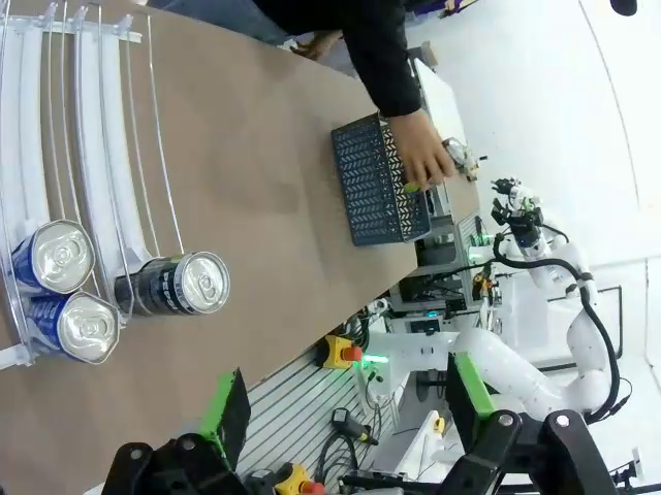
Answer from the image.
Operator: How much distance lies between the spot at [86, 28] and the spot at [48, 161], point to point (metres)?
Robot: 0.193 m
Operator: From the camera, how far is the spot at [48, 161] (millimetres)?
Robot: 304 mm
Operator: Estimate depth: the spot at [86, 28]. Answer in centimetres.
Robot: 32.6 cm
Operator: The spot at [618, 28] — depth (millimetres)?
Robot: 2824 mm
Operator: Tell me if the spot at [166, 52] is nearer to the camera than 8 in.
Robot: no
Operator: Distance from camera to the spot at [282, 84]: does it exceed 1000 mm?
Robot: no
